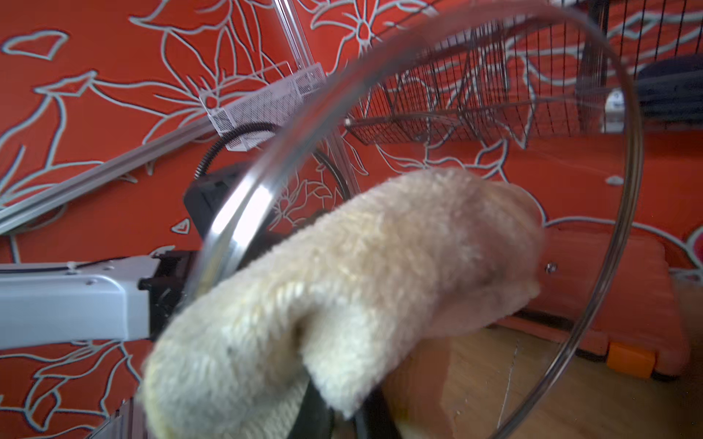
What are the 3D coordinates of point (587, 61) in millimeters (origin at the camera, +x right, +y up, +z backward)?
(329, 192, -330)

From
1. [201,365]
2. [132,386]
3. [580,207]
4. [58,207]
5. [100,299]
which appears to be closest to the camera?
[201,365]

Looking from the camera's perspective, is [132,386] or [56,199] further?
[132,386]

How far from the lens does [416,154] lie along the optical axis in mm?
624

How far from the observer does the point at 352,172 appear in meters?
0.858

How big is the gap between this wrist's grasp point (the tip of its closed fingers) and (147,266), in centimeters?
22.1

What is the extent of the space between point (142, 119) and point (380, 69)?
629mm

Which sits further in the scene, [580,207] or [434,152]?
[434,152]

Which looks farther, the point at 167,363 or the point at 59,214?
the point at 59,214

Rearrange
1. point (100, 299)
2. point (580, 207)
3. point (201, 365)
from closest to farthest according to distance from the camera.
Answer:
1. point (201, 365)
2. point (100, 299)
3. point (580, 207)

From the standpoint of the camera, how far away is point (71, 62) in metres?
0.446

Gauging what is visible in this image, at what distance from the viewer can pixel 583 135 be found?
0.374 m

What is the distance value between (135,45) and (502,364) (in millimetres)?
847

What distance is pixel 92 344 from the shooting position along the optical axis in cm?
52.1

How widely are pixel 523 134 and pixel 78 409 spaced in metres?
1.023

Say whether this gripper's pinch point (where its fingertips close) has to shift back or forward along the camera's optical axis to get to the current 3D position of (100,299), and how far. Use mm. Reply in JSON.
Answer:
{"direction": "forward", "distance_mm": 101}

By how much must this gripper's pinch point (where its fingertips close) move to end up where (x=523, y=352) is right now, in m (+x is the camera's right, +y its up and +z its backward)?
(0.261, -0.138, -0.262)

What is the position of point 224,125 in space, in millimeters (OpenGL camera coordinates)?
(-265, 183, -544)

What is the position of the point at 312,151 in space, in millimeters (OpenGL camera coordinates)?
(-12, 21, -89)

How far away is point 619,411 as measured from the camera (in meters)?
0.280

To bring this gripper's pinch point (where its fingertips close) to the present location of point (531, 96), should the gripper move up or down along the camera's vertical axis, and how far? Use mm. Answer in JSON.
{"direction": "up", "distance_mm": 225}

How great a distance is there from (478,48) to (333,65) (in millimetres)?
375

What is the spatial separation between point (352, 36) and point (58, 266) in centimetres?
61.8

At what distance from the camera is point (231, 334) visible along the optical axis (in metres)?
0.063

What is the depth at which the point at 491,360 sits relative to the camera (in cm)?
36.5

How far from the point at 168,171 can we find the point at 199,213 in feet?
1.433

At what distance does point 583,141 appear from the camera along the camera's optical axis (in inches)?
14.83
